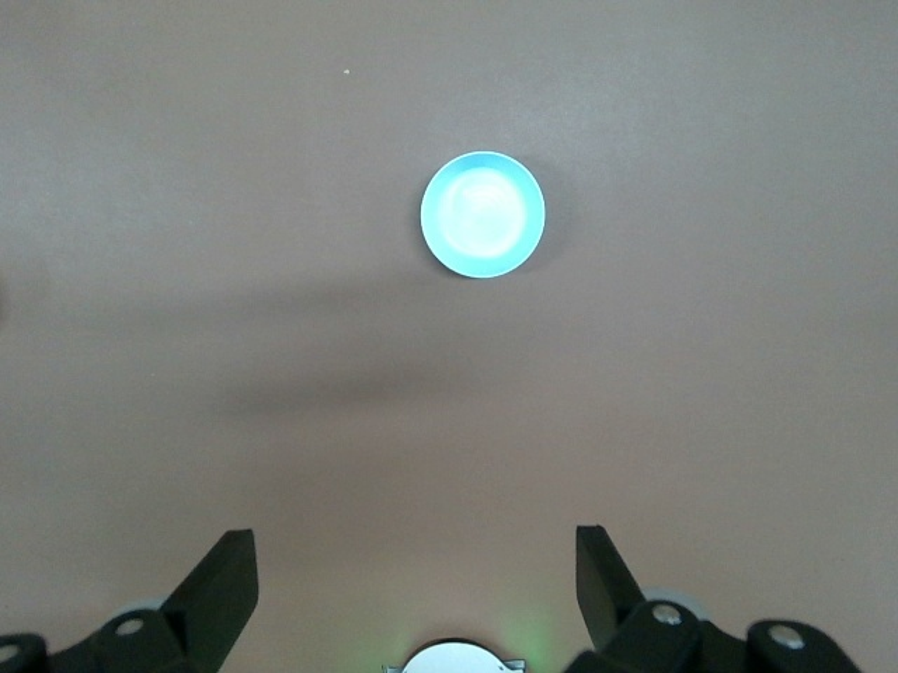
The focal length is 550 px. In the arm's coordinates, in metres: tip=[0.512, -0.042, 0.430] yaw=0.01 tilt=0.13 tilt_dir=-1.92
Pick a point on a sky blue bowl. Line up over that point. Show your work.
Sky blue bowl: pixel (481, 206)
Where the gripper would land: (457, 297)
Gap right in the image ≈ 0.027 m
Gap up in the image ≈ 0.095 m
Image right, in the arm's axes = (cos(yaw), sin(yaw)) = (cos(0.01), sin(0.01)) = (1.000, 0.010)
Image up, in the arm's axes = (-sin(yaw), cos(yaw)) = (-0.010, 1.000)
Move = gap right × image right + gap up × image up = 0.027 × (1.000, 0.010) + 0.095 × (-0.010, 1.000) = (0.026, 0.095) m
New position = tip + move = (0.512, -0.042) + (0.026, 0.095) = (0.538, 0.053) m
Distance to move = √(0.026² + 0.095²) = 0.098 m
Lined up to begin with (within 0.02 m)? 0.098 ≥ 0.02, so no
